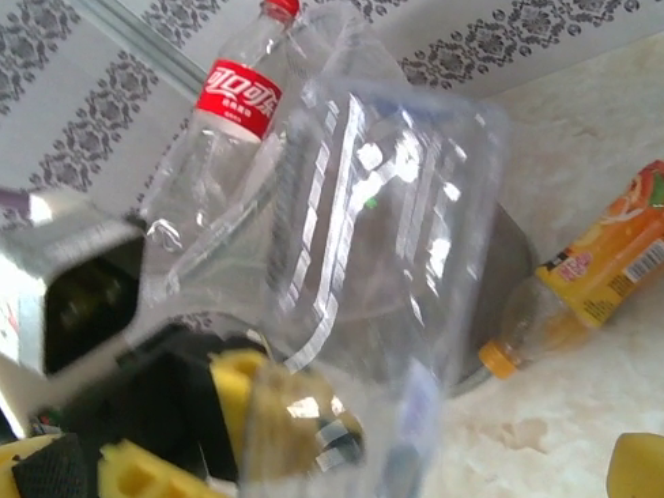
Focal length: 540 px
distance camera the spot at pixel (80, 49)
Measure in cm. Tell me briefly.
The z-distance from the camera to the spot at pixel (80, 49) is 80.0cm.

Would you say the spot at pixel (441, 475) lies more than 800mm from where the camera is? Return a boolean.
False

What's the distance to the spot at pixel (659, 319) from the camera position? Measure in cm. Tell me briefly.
From the viewpoint of this photo, the spot at pixel (659, 319) is 38.5cm away.

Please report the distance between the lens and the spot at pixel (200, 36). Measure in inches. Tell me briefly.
The depth of the spot at pixel (200, 36) is 32.0in.

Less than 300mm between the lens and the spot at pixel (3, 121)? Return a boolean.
False

